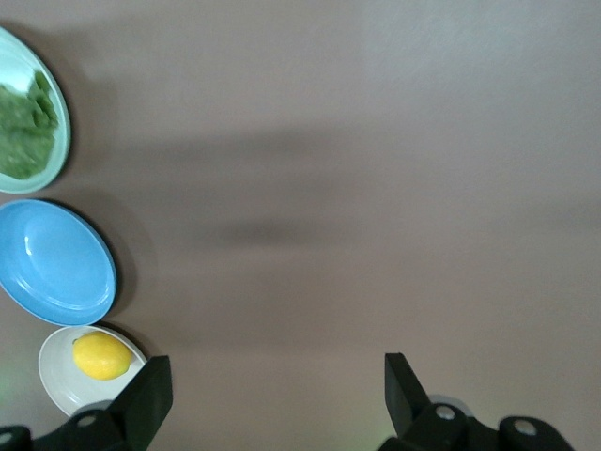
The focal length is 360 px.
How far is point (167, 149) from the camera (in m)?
0.43
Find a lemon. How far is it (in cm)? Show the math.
Pixel: (100, 355)
Edge pixels: (73, 343), (127, 369)
Size in the image = √((127 - 73)² + (369 - 343)²) = 60 px
Real size ≈ 8.9 cm
Depth = focal length · real size / size in the image = 360 · 8.9 / 60 = 53.4 cm
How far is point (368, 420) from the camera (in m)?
0.52
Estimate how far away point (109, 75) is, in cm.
41.2
